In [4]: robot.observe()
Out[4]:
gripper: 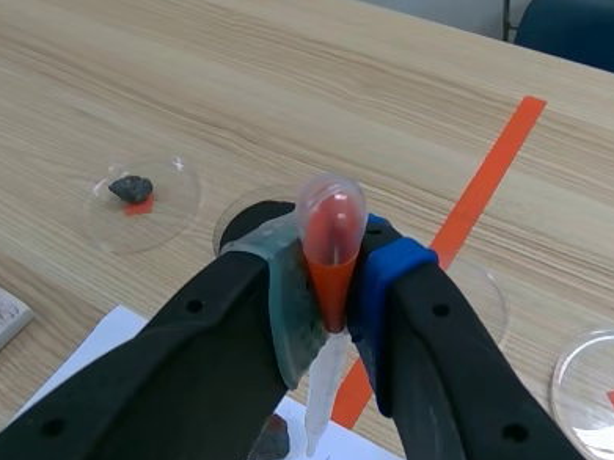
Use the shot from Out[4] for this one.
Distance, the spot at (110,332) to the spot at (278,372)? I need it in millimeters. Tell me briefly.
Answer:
Somewhere around 341 mm.
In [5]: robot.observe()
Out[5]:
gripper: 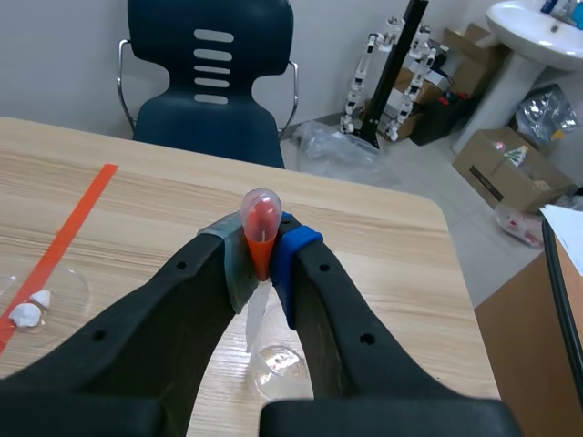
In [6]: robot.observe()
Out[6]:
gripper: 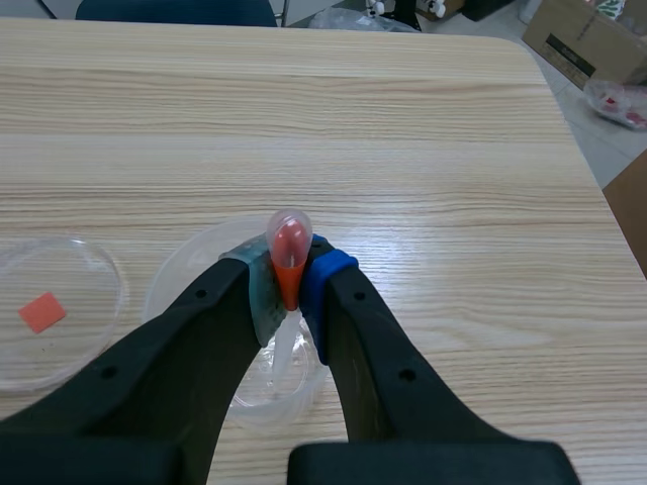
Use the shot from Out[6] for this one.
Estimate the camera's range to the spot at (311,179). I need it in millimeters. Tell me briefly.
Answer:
About 299 mm from the camera.
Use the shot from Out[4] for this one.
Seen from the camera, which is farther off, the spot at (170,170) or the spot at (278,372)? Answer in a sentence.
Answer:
The spot at (170,170) is further away.
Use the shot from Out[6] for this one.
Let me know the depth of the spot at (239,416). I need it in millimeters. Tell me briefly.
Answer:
Roughly 211 mm.
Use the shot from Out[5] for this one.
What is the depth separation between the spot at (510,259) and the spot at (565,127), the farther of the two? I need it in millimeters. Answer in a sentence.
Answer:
Depth difference is 292 mm.
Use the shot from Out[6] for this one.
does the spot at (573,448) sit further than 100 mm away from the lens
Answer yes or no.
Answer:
Yes.
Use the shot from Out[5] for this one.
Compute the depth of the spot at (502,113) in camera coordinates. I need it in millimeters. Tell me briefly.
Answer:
Close to 1942 mm.
